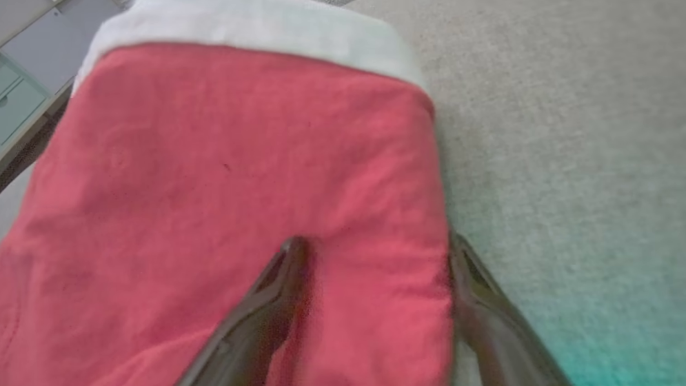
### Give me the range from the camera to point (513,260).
8.4 cm.

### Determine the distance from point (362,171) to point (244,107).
My estimate is 4.0 cm.

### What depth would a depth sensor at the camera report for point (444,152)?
The camera is 11.6 cm from point (444,152).

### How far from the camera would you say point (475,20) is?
It's 16.2 cm away.

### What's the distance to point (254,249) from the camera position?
Approximately 10.3 cm.

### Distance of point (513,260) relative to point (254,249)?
Around 7.3 cm.

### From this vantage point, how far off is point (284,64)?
10.2 cm.

